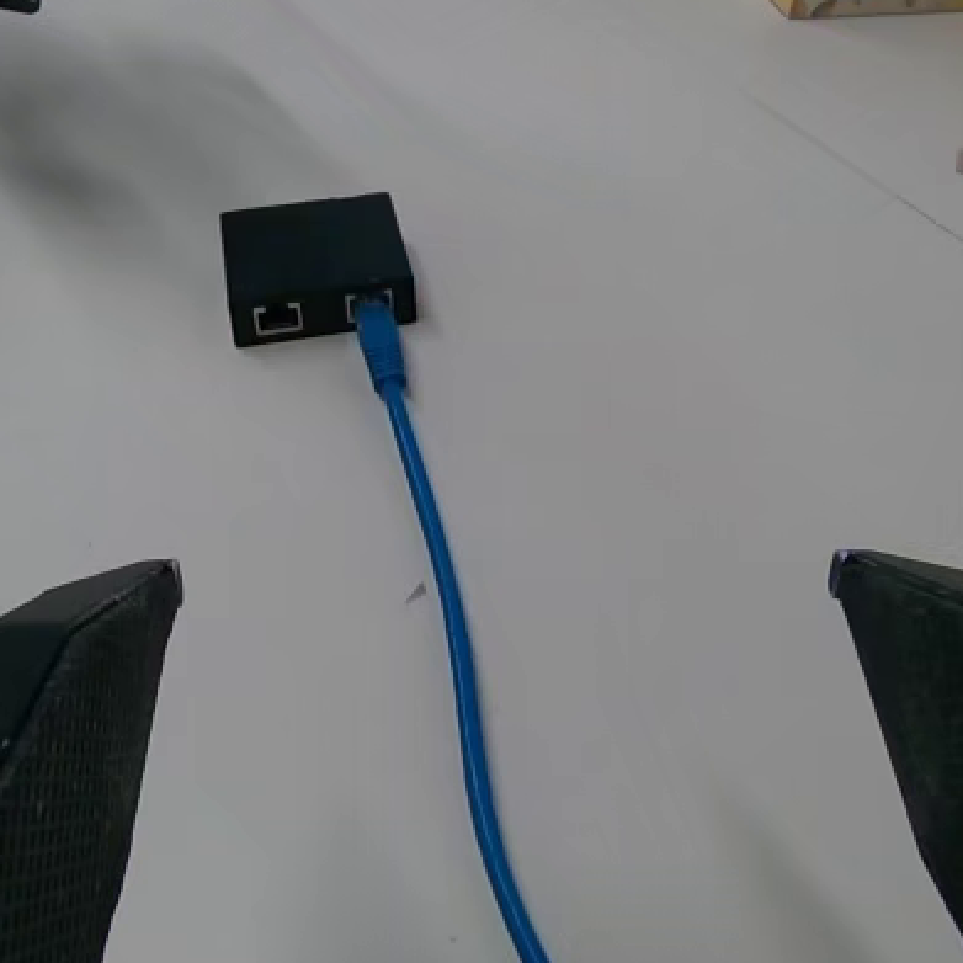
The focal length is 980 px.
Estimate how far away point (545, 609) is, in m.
0.230
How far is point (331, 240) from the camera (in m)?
0.293
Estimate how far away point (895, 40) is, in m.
0.423
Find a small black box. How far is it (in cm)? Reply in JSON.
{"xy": [301, 259], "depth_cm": 28.7}
